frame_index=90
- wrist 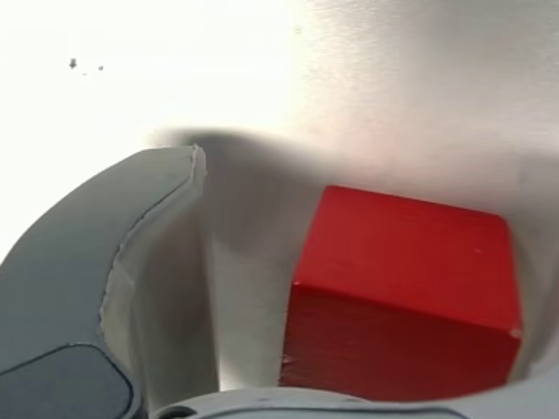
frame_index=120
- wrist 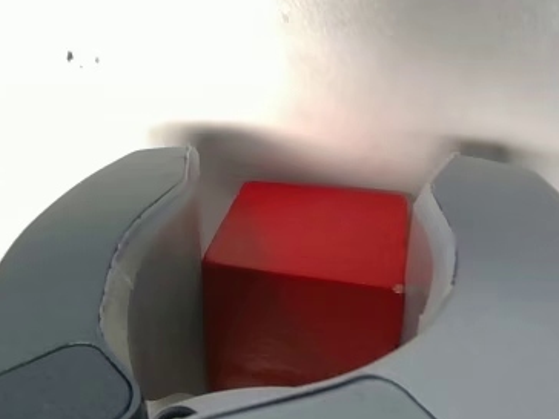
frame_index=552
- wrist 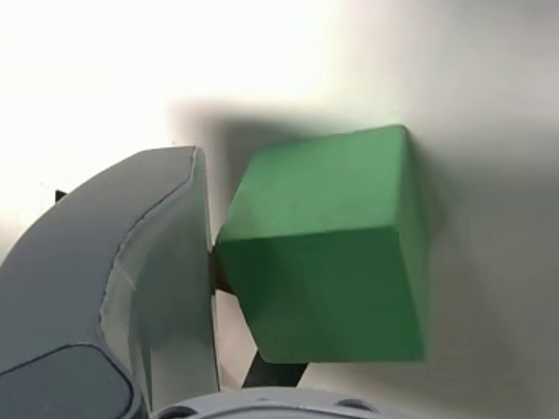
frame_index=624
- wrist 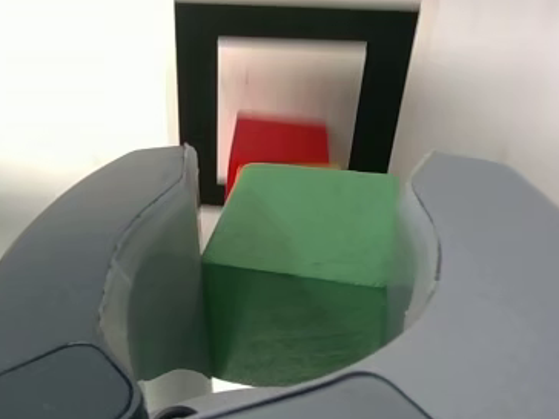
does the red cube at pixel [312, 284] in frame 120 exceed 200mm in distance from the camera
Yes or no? no
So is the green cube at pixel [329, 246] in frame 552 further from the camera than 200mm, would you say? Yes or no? no
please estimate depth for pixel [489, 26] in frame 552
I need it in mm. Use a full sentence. The range from the camera to pixel [489, 26] in frame 552 is 132mm.
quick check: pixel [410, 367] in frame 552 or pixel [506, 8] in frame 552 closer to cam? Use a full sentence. In the comparison between pixel [410, 367] in frame 552 and pixel [506, 8] in frame 552, the closer to the camera is pixel [506, 8] in frame 552.
